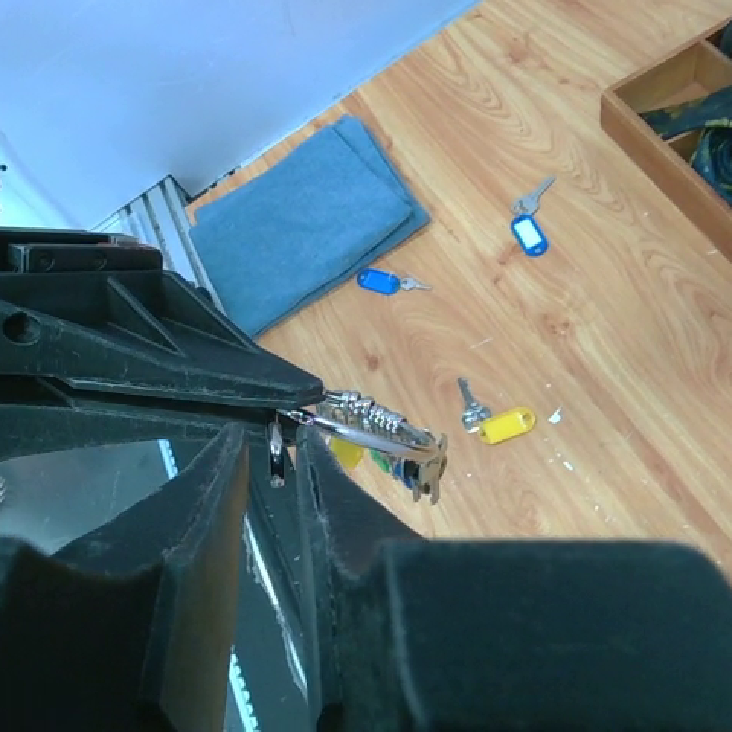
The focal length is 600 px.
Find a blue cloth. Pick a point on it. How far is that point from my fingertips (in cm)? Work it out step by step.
Where the fingertips would meet: at (270, 440), depth ~ 14.9 cm
Blue cloth: at (281, 240), depth ~ 67.3 cm
Forward = object depth - fingertip depth = 67.3 - 14.9 = 52.4 cm
Right of the fingertips ~ -1.0 cm
Down from the fingertips ~ -15.7 cm
Total distance = sqrt(forward**2 + right**2 + down**2) = sqrt(52.4**2 + (-1.0)**2 + (-15.7)**2) = 54.7 cm
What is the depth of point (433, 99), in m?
0.684
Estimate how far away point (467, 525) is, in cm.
49.2
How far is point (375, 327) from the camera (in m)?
0.601
